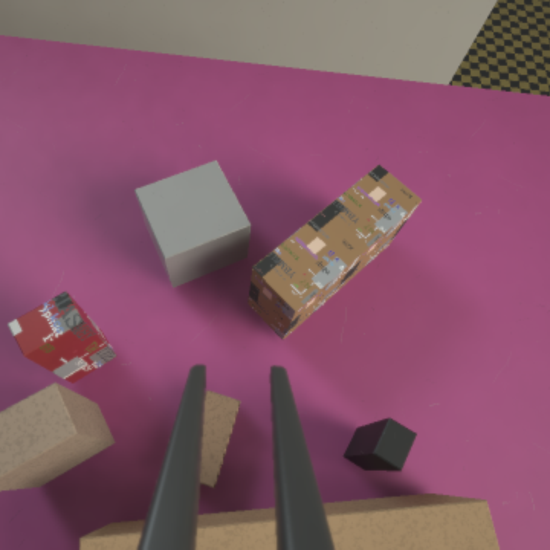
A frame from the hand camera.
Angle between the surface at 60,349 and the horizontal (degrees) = 90
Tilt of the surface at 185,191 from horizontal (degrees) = 0
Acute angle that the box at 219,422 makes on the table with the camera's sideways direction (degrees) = 74
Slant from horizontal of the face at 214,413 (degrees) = 0
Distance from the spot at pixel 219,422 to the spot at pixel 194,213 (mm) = 144
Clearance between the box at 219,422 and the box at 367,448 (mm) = 78
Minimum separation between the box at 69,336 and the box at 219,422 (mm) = 73
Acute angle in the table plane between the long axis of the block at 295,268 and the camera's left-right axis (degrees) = 44
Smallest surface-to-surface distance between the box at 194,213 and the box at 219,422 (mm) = 87
